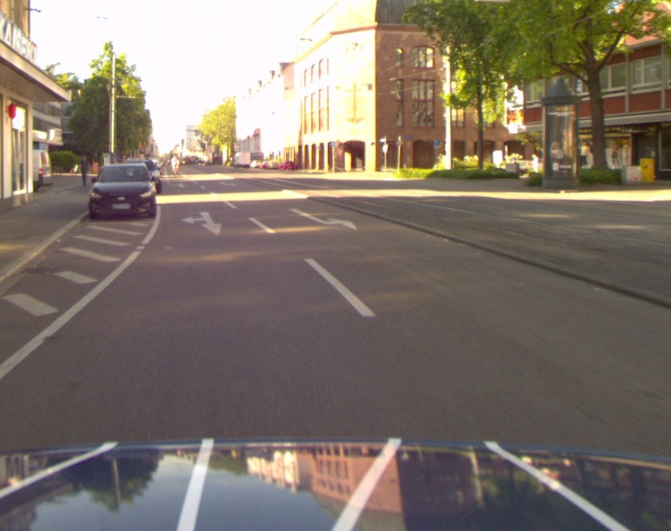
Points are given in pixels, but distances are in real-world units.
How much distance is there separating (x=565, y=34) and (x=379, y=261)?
23.9m

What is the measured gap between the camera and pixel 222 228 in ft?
42.0

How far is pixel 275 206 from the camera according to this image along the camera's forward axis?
17.7 meters

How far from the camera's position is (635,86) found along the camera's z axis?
1435 inches

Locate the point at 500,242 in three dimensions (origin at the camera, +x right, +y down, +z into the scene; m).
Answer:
(2.72, -0.49, 10.71)

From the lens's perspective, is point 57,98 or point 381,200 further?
point 381,200

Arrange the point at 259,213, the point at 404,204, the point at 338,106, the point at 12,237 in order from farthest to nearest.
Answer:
the point at 338,106, the point at 404,204, the point at 259,213, the point at 12,237

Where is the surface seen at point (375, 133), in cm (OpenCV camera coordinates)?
(395, -1462, 6213)

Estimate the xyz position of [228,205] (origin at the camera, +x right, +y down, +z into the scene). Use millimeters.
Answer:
(-3607, -1945, 17906)

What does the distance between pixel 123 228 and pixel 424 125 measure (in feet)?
182

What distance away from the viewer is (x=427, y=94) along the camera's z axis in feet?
209

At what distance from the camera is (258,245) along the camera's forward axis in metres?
10.4

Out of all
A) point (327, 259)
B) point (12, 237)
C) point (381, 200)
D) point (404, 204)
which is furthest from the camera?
point (381, 200)

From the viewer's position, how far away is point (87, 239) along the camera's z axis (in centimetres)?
1088

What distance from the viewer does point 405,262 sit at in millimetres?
8944

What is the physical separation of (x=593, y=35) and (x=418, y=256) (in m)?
27.2

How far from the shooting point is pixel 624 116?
123 ft

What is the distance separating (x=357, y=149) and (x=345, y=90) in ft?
35.0

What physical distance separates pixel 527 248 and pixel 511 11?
3180cm

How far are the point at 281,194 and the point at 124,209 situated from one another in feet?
33.4

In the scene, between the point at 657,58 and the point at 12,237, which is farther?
the point at 657,58

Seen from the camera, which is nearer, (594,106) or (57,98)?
(57,98)

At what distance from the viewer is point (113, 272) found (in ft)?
25.9
